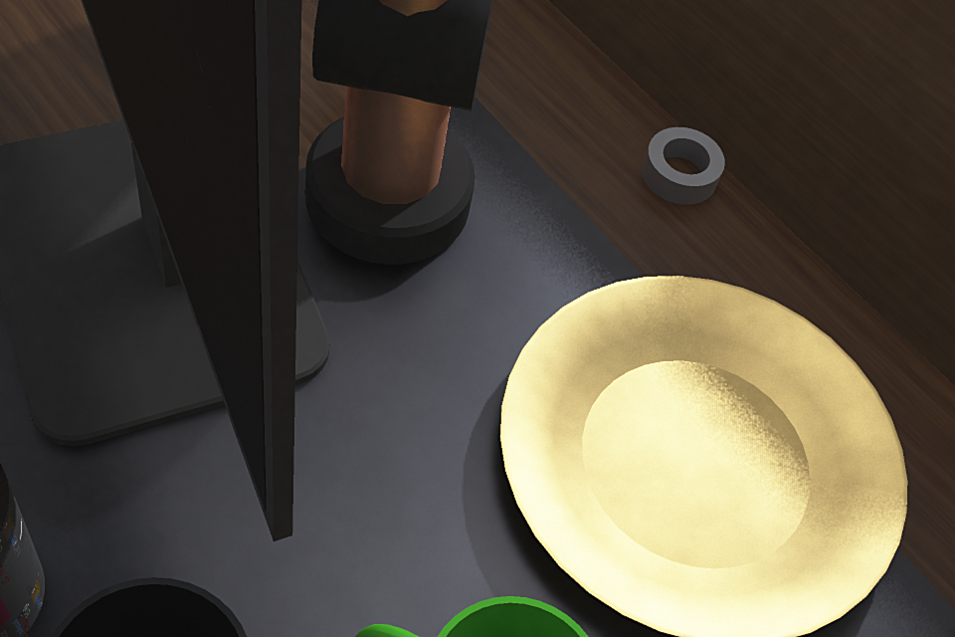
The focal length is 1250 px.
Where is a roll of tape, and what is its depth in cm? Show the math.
Location: (675, 180)
Edges: (647, 151), (718, 180)
Size in pixels = √((718 − 647)² + (180 − 151)²) = 77 px
True size ≈ 5.0 cm
Distance from the camera = focal length × true size ÷ size in pixels = 1250 × 5.0 ÷ 77 = 81.2 cm
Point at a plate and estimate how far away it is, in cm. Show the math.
Location: (703, 459)
Edges: (503, 456), (902, 456)
Size in pixels = 902 − 503 = 399 px
True size ≈ 23.1 cm
Distance from the camera = focal length × true size ÷ size in pixels = 1250 × 23.1 ÷ 399 = 72.4 cm
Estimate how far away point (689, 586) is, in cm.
66.9
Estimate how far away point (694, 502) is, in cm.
70.4
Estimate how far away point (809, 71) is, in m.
1.066
